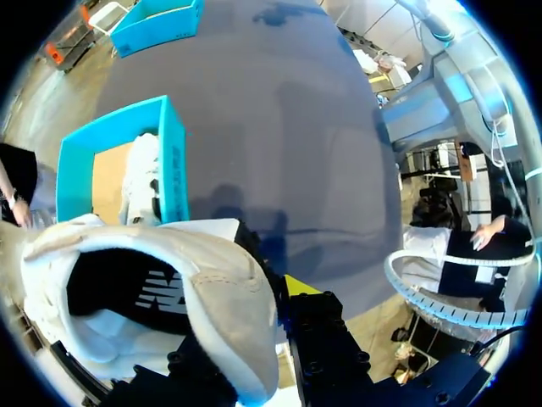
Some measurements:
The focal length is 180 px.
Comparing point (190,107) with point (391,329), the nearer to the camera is point (190,107).
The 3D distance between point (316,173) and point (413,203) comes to 1879 mm.
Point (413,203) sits 1542 mm from the camera.
